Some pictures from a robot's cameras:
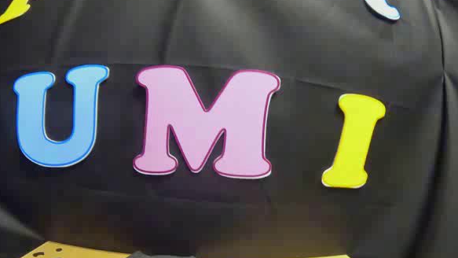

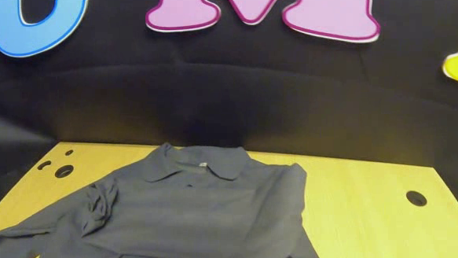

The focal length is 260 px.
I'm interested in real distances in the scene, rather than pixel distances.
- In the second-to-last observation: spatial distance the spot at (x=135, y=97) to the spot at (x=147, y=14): 27.3 cm.
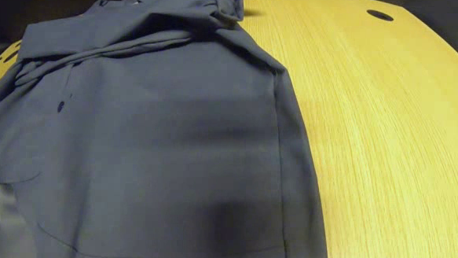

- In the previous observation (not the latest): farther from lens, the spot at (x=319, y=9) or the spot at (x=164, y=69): The spot at (x=164, y=69).
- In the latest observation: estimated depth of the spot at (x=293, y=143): 17.9 cm.
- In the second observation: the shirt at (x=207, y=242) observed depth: 34.4 cm.
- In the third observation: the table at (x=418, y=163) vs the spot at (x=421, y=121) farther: The spot at (x=421, y=121).
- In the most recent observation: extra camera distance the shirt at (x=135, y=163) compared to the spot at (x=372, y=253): 5.2 cm.
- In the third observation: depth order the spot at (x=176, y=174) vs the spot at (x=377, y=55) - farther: The spot at (x=377, y=55).
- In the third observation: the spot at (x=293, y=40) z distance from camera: 30.4 cm.
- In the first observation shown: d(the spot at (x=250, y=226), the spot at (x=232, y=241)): 7.3 cm.
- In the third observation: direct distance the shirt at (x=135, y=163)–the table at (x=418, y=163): 23.2 cm.
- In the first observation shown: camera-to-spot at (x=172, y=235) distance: 62.5 cm.
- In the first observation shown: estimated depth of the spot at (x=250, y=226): 64.3 cm.
